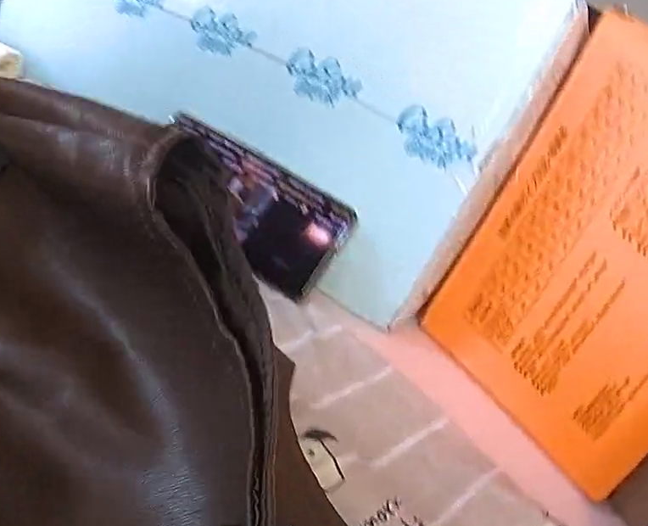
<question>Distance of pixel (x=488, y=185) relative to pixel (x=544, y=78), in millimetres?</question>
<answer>81 millimetres.</answer>
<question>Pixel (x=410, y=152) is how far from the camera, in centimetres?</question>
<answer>39.3 centimetres.</answer>
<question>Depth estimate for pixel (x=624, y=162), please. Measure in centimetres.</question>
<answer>36.2 centimetres.</answer>
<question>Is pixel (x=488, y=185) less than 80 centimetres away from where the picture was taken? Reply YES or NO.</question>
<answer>YES.</answer>
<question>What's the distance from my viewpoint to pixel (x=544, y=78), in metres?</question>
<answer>0.353 metres.</answer>
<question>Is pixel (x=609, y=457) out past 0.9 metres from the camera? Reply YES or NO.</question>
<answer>NO.</answer>
